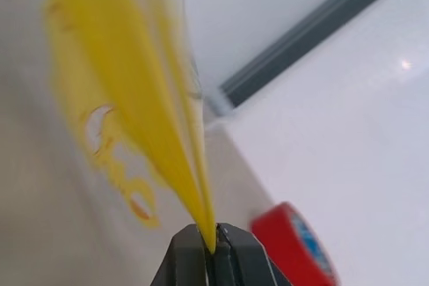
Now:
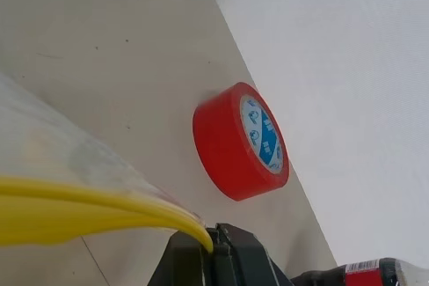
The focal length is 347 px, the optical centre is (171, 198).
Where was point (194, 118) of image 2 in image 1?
[251, 227]
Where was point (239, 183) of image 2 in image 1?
[302, 285]
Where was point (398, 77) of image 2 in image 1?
[386, 182]
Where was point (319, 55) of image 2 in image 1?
[315, 169]
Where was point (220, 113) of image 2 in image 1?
[275, 224]
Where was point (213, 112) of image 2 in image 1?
[267, 223]
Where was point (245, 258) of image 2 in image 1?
on the gripper
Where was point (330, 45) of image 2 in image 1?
[323, 161]
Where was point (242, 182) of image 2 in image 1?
[304, 284]
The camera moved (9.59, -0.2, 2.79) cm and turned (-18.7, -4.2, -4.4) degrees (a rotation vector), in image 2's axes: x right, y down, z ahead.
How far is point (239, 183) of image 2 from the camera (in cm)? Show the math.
In image 1: (302, 285)
Lens distortion: small
Without the rotation = (302, 285) rotated by (18.7, 4.2, 4.4) degrees = (325, 182)
Parallax in x = 325 - 239 = 86 px
Pixels from centre = 325 - 171 = 154 px
Depth = (focal length * move right - pixels from centre * move ahead) / parallax = (347 * 9.59 - 154 * 2.79) / 86 = (3327.73 - 429.66) / 86 = 2898.07 / 86 = 33.7 cm
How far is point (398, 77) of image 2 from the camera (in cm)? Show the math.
In image 1: (386, 182)
Lens distortion: too large to triangulate
Depth by eye ≈ 55.9 cm
